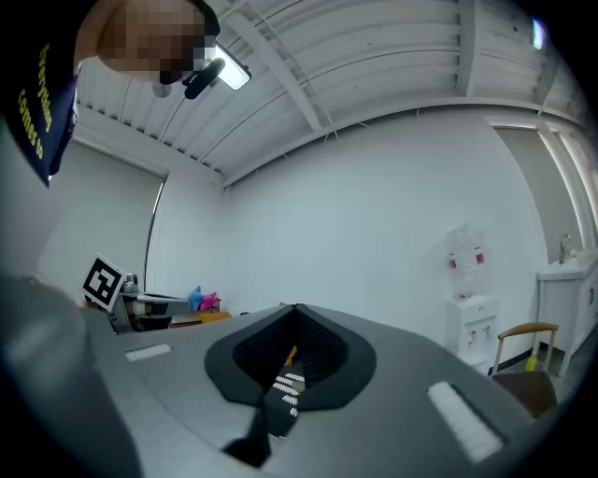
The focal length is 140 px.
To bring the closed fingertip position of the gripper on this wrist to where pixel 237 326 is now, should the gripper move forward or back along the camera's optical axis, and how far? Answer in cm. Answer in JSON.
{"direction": "back", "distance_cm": 3.5}

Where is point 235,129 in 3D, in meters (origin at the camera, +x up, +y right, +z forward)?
(1.379, -0.804, 1.461)

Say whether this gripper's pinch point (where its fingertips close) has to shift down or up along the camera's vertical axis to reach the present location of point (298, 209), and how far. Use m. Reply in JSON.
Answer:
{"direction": "up", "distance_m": 0.351}

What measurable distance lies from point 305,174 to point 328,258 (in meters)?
1.01

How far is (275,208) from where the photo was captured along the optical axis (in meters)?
1.70

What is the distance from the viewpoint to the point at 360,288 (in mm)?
1057

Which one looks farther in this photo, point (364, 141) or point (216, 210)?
point (216, 210)

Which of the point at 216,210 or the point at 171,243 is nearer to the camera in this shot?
the point at 171,243

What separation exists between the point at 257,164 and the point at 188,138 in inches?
43.35

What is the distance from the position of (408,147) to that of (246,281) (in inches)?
92.81

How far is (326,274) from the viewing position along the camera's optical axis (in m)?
1.22

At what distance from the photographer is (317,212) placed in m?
1.40

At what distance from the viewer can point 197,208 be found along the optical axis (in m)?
1.84

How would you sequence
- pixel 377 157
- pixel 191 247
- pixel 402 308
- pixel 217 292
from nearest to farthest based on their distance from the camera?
pixel 402 308
pixel 377 157
pixel 191 247
pixel 217 292

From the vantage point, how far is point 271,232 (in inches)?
65.00

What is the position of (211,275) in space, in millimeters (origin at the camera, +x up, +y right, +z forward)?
(-586, -1302, 1879)

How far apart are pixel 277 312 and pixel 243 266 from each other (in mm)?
1860

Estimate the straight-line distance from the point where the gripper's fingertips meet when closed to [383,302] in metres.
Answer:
1.16

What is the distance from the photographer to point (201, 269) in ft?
5.76

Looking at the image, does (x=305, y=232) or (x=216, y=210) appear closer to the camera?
(x=305, y=232)

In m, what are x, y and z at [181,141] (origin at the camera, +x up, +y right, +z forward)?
(1.380, -1.689, 1.450)

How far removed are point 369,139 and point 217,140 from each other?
1952 mm

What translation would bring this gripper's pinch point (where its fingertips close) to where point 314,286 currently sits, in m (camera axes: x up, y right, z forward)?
(-0.402, 0.151, 1.148)

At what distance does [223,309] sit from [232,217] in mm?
1430

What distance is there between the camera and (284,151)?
1.70 meters

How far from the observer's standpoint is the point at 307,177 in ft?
5.10

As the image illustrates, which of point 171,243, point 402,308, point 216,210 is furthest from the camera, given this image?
point 216,210
